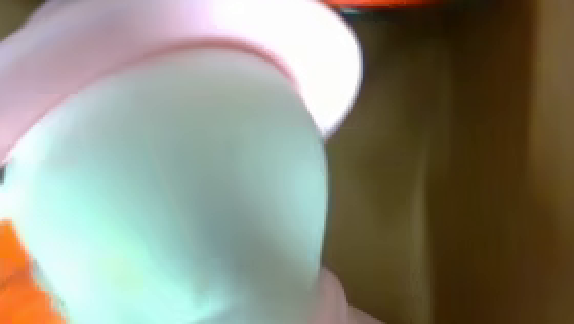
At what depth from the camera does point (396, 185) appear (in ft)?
0.590

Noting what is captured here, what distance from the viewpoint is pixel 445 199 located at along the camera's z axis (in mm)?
173

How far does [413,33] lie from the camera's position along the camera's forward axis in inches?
6.55

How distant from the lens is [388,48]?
0.167 m

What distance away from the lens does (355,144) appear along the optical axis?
0.573 feet

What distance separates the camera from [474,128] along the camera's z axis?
15.8 centimetres

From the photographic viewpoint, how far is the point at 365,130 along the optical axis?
174mm

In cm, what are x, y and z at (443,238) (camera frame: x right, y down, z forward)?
(4.1, 2.0, 17.5)

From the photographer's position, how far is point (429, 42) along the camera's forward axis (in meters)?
0.168

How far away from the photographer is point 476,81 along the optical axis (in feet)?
0.515
